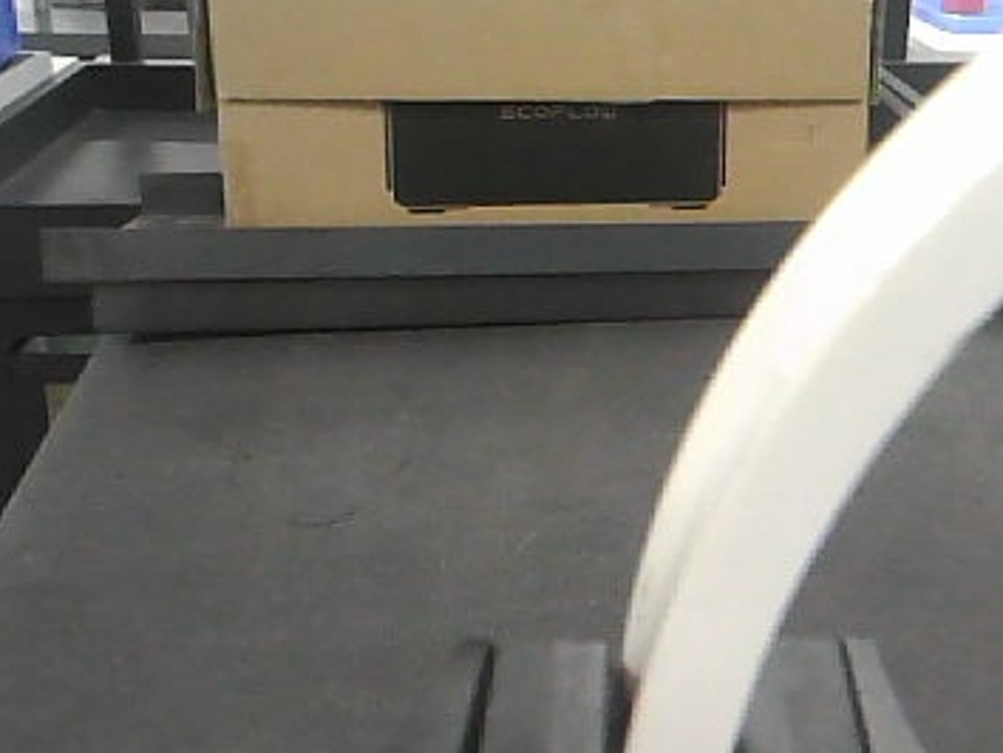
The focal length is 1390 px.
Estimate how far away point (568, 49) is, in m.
0.938
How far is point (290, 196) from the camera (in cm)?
94.0
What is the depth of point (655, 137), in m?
0.967
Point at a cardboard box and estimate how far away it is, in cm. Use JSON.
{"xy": [449, 69], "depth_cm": 93.0}
